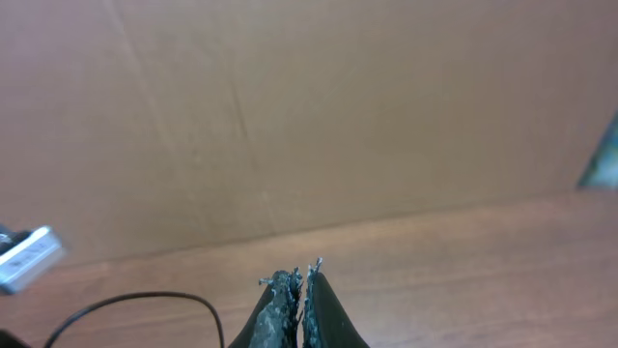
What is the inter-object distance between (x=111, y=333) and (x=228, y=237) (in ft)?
0.88

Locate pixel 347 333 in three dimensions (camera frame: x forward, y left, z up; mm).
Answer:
(61, -8, -31)

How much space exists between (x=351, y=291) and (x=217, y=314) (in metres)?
0.24

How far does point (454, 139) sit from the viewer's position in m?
0.58

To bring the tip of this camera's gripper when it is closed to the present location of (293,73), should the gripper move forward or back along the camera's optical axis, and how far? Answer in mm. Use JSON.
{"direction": "forward", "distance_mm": 399}

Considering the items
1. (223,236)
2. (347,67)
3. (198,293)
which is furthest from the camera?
(223,236)

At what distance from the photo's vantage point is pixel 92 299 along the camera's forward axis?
633mm

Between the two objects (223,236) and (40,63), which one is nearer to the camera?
(40,63)

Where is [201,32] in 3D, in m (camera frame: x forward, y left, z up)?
(0.449, 0.151, 0.202)

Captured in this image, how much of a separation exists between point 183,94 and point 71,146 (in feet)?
0.75

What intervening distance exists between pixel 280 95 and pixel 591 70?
0.52 meters

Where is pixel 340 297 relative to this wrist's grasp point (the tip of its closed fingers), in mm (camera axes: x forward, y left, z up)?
(457, -60, -185)

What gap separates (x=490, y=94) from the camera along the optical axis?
53.4 centimetres

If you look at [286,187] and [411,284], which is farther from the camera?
[286,187]

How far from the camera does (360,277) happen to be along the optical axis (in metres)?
0.57

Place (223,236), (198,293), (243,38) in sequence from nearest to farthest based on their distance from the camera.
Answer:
(243,38), (198,293), (223,236)

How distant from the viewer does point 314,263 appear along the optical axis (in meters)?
0.62

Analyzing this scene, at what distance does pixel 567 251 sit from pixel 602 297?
0.09m

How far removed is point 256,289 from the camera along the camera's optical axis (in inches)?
23.30

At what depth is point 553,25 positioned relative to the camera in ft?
1.56

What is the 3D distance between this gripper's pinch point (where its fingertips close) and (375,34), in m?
0.46

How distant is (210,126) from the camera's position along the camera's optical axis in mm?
535

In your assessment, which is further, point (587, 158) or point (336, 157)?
point (587, 158)

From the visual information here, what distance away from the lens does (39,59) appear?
457mm

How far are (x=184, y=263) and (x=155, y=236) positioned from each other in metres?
0.09

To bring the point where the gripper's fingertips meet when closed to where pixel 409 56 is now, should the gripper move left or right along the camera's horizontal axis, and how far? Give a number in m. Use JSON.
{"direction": "right", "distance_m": 0.162}

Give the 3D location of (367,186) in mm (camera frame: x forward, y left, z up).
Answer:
(634, -123, -27)
